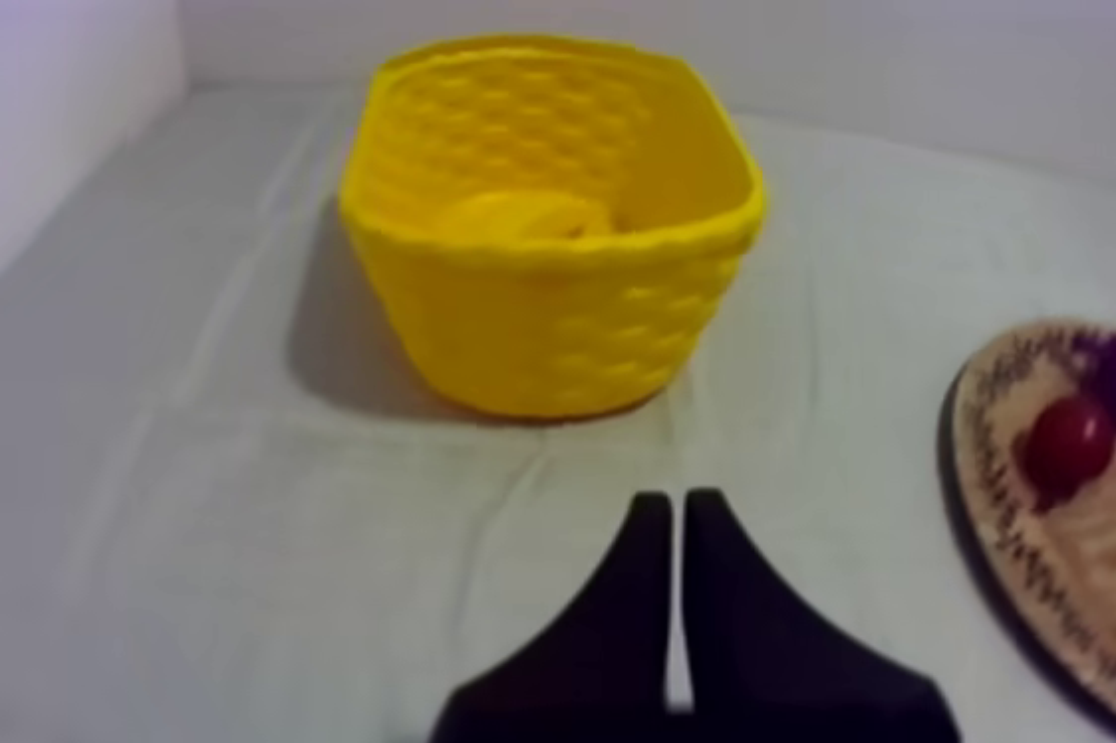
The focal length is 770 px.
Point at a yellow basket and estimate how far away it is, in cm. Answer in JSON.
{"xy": [557, 298], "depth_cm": 31.1}
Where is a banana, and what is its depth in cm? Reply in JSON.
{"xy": [527, 215], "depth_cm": 50.5}
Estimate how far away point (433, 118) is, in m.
0.449
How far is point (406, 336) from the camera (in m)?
0.349
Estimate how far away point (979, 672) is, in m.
0.306
